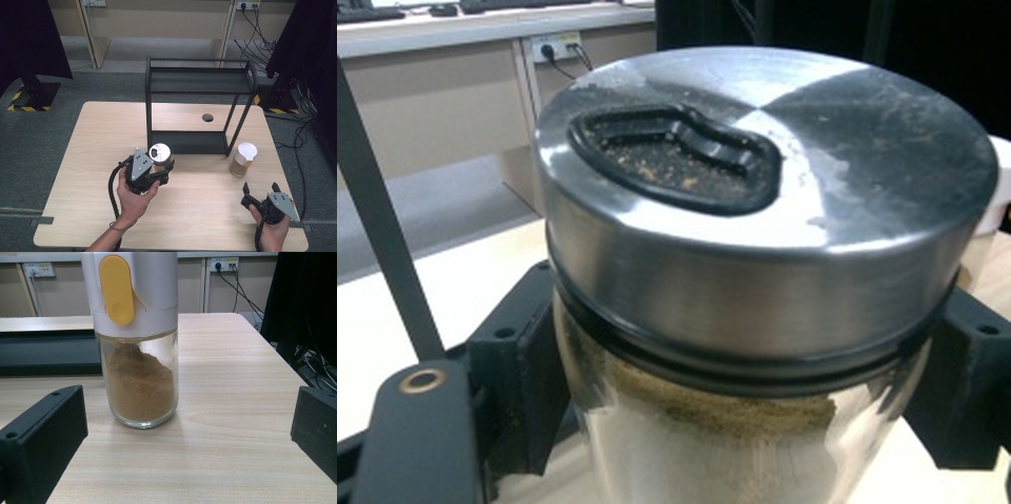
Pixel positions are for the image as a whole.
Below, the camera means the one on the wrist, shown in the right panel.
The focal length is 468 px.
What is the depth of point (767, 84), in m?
0.074
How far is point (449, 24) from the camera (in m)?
1.288
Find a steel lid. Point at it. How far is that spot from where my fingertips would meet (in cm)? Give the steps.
Where the fingertips would meet: pixel (725, 278), depth ~ 11.4 cm
Steel lid: pixel (758, 191), depth ~ 5.3 cm
Forward = object depth - fingertip depth = 5.3 - 11.4 = -6.1 cm
Right of the fingertips ~ -0.1 cm
Down from the fingertips ~ -1.4 cm
Distance = sqrt(forward**2 + right**2 + down**2) = sqrt((-6.1)**2 + (-0.1)**2 + (-1.4)**2) = 6.3 cm
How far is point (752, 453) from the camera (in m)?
0.063
